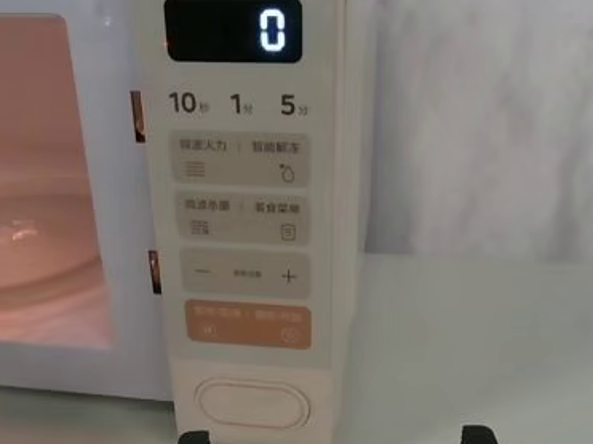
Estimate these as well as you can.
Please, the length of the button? 0.056 m.
